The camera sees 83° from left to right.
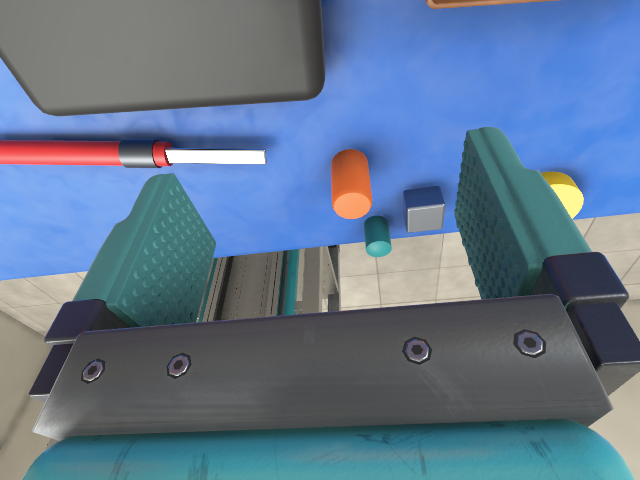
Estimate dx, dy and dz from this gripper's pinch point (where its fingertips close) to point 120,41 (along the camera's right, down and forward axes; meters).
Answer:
(-0.127, -0.110, 0.099)

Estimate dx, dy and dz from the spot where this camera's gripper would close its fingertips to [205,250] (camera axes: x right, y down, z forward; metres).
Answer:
(-0.044, 0.020, 0.008)

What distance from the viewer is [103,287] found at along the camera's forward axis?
0.092 metres

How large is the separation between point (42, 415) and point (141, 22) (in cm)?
23.4

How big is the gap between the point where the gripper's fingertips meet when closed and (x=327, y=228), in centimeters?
29.7

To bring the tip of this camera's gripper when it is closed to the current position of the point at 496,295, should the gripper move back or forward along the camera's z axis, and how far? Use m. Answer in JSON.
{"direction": "back", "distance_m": 0.033}

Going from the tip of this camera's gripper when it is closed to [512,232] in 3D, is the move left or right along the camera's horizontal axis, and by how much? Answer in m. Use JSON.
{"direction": "right", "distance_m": 0.043}

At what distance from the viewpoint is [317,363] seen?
63 mm

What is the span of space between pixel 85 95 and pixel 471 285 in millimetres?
1901

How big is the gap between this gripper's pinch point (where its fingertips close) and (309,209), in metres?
0.274

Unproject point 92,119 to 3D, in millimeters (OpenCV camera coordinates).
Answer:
(-202, -107, 322)

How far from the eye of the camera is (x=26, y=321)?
2231 millimetres

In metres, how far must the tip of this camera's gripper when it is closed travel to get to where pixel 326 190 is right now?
0.254

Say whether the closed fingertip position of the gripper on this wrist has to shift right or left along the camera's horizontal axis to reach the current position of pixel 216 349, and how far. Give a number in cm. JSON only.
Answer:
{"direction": "left", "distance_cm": 2.0}

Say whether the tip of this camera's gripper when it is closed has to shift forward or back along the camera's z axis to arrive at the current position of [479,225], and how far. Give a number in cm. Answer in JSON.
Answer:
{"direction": "back", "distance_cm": 2.4}

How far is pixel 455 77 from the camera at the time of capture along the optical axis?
0.289 m

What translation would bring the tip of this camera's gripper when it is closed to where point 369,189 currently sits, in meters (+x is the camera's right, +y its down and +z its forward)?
(0.043, -0.028, 0.187)

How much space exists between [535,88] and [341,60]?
161mm

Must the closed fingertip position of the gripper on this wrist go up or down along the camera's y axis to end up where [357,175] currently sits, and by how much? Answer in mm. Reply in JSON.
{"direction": "up", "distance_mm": 40}

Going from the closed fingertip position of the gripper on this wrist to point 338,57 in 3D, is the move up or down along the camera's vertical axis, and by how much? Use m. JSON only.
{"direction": "up", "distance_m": 0.124}
